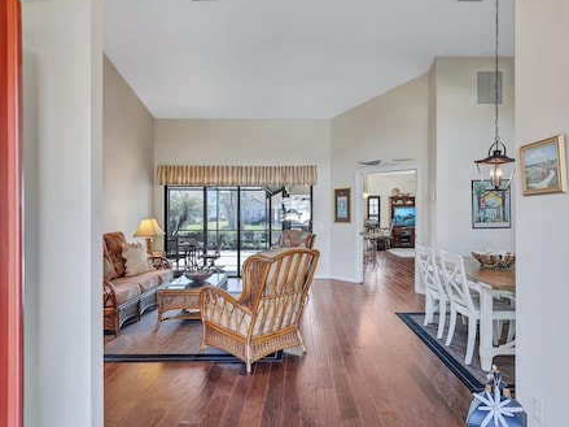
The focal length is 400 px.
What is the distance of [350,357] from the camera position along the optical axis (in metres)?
3.67

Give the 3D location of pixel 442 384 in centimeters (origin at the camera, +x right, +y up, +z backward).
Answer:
(123, -132, -303)

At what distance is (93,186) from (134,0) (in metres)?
3.08

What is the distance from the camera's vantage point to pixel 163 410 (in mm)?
2729

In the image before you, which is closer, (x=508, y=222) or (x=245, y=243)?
(x=508, y=222)

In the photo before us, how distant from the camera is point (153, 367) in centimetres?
352

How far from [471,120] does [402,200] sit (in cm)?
934

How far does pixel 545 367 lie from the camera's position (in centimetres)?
187

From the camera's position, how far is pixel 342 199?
7993 mm

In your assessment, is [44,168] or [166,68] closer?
[44,168]

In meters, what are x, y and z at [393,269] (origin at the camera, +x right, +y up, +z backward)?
(2.66, -1.35, -9.60)

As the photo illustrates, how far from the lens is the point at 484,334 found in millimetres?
3326

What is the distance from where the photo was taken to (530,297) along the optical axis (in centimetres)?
198

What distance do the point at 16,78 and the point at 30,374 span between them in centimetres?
146

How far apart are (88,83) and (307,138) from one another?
6574 millimetres

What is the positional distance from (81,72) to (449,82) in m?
5.38

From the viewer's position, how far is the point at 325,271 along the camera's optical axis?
8.25m

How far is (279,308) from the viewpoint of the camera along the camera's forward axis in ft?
11.4

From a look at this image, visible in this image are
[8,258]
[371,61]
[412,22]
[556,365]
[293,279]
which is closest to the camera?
[8,258]

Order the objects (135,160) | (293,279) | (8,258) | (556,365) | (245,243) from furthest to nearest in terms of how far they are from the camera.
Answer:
(245,243), (135,160), (293,279), (556,365), (8,258)

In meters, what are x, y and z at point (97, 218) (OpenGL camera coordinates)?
(-0.96, -0.03, -2.13)

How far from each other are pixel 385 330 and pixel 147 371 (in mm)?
2559

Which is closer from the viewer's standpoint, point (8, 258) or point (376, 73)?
point (8, 258)
